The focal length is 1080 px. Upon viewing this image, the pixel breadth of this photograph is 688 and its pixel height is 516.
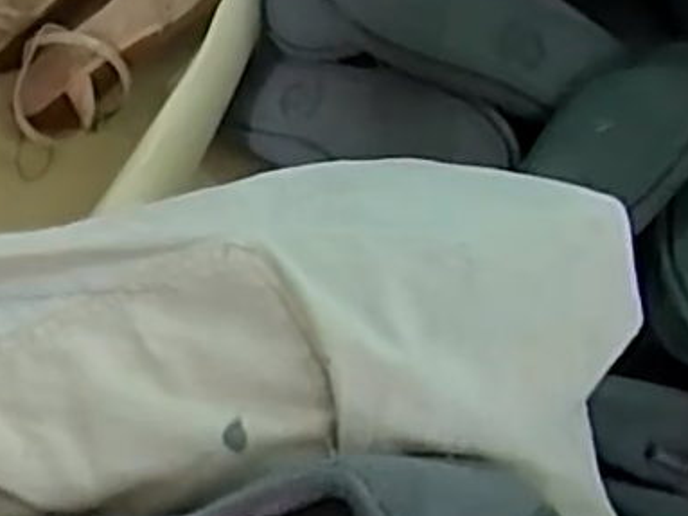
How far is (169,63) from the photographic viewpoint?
0.826m

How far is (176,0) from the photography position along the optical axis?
0.791 meters

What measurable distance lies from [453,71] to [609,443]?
0.269 m

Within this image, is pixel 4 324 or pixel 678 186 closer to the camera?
pixel 4 324

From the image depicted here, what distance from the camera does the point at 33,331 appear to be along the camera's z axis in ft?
1.114

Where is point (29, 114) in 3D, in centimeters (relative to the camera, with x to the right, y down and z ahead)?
(-24.5, -11.2, 82.2)

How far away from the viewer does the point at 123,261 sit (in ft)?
1.126

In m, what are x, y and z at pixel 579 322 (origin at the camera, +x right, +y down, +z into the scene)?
(0.079, 0.022, 0.382)

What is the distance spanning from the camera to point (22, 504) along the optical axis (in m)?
0.323

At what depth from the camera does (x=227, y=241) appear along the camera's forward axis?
33.8 centimetres

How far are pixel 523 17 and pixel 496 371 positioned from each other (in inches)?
17.35

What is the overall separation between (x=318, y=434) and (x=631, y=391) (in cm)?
38.0

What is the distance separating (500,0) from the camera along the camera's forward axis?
2.399 ft

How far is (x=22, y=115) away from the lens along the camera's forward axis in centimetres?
83.0

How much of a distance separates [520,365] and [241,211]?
0.102m

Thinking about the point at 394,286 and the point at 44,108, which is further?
the point at 44,108

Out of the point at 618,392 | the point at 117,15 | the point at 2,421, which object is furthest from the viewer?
the point at 117,15

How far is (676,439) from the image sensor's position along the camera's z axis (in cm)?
70.1

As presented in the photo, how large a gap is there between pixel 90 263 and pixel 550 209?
0.156 m

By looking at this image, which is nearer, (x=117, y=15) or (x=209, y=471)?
(x=209, y=471)

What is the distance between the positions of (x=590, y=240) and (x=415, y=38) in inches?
15.52

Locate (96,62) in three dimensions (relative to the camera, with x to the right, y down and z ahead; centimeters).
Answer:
(-18.6, -14.7, 79.4)

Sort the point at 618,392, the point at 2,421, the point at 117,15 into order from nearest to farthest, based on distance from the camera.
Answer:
the point at 2,421 < the point at 618,392 < the point at 117,15
